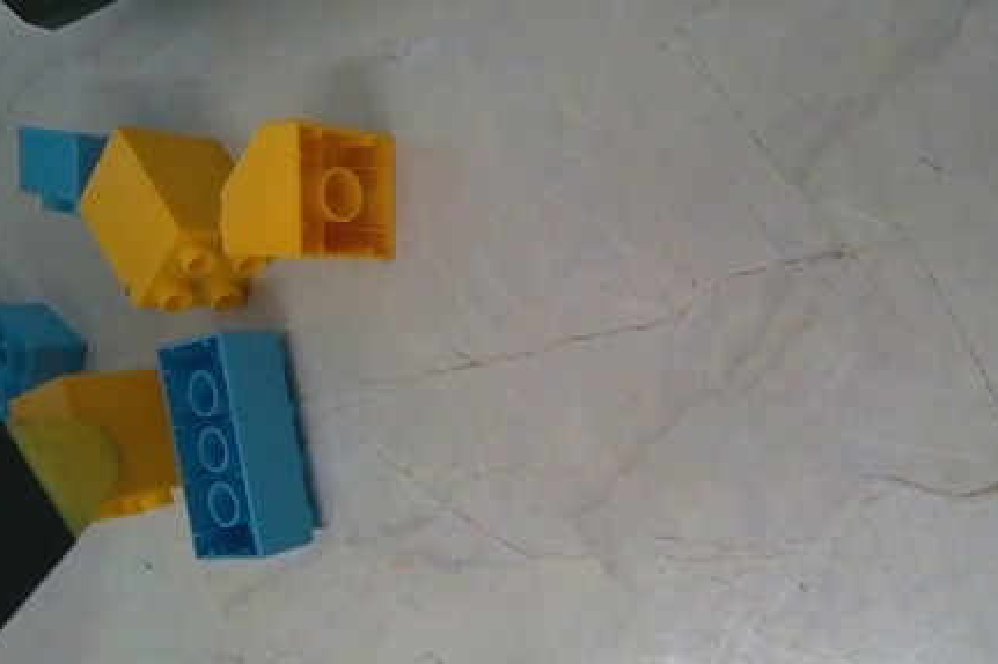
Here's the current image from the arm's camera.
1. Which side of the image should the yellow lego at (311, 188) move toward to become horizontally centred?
right
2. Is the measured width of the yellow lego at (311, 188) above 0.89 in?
yes
